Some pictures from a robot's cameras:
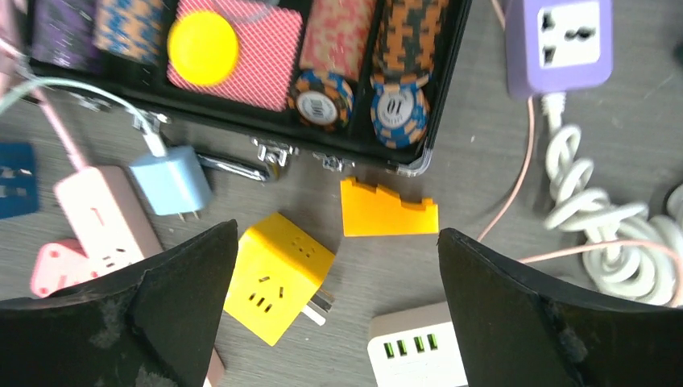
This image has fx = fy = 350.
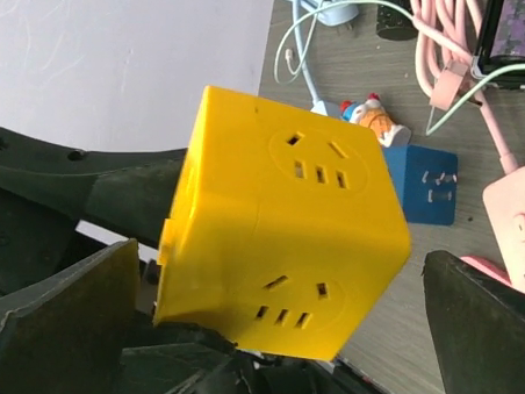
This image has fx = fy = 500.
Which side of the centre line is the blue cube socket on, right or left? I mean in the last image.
right
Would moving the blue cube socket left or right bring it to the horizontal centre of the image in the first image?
right
